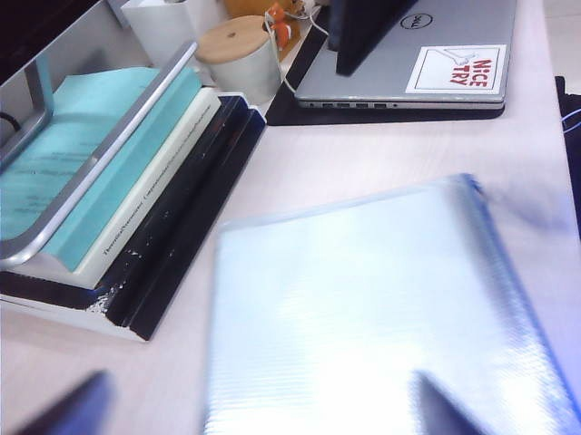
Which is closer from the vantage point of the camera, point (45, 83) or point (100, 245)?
point (100, 245)

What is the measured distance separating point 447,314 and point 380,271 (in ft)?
0.197

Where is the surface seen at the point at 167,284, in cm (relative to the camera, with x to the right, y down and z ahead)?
(-11.6, 5.8, 36.5)

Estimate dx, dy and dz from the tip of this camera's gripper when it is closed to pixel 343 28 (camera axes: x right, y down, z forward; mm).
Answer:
(36, -149, 146)

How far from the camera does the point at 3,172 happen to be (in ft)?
1.294

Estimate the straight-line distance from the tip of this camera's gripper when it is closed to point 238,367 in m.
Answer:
0.230

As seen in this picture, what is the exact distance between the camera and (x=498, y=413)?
0.811 ft

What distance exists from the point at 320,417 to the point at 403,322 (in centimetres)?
8.7

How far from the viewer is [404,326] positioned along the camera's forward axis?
0.974ft

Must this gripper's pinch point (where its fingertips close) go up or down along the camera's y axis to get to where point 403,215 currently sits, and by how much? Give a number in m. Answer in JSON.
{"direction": "up", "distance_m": 0.041}

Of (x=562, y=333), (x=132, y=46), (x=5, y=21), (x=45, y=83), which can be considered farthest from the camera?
(x=132, y=46)

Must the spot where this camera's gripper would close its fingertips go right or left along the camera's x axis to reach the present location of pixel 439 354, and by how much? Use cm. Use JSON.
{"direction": "right", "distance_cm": 10.4}

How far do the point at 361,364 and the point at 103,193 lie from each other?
0.247 meters

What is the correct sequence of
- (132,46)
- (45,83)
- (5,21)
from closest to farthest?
(5,21) < (45,83) < (132,46)

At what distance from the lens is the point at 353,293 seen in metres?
0.325

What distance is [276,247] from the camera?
0.376 metres

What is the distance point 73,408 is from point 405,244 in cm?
29.4

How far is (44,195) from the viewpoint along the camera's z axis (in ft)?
1.162

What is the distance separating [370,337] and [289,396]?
0.070m

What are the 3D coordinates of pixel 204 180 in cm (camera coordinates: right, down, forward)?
(-9.6, -3.9, 42.3)

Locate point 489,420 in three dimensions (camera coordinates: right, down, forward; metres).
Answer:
(0.114, 0.121, 0.246)

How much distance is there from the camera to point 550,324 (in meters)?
0.272

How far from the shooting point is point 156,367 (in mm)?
328

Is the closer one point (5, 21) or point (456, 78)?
point (5, 21)

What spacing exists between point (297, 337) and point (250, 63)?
0.336 metres

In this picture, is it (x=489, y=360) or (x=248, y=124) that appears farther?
(x=248, y=124)

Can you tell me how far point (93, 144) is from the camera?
0.392m
